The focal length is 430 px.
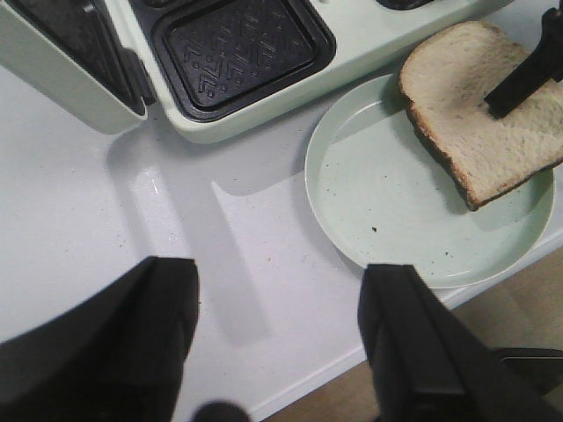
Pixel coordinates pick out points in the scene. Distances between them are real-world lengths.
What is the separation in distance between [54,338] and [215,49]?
32.6 cm

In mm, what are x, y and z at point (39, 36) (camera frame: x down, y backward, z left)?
(-75, -209, 117)

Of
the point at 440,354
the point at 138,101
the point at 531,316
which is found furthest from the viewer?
the point at 531,316

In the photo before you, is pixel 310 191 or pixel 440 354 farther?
pixel 310 191

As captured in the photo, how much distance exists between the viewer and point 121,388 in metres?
0.073

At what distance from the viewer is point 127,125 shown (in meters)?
0.289

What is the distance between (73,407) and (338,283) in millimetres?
275

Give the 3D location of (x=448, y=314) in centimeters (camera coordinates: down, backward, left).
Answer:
(2.6, -9.1, -3.5)

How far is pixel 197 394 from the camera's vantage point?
31.1 centimetres

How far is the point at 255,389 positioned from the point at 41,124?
31.9 cm

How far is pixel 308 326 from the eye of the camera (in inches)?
12.59

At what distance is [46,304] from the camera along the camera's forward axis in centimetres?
34.9

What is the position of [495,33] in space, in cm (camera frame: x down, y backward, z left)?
(-12.8, -35.3, -17.3)

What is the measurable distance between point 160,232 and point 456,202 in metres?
0.241

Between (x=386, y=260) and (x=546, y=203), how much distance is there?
12.4 cm

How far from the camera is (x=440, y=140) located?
13.17 inches

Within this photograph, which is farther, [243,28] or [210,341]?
[243,28]

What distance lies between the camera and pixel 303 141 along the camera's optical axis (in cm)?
38.2

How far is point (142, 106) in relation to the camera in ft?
1.005

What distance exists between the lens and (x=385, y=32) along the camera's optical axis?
346 millimetres

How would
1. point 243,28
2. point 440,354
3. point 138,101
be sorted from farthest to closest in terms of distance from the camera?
1. point 243,28
2. point 138,101
3. point 440,354

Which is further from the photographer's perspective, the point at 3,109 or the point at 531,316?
the point at 531,316

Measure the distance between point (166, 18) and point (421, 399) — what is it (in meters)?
0.382
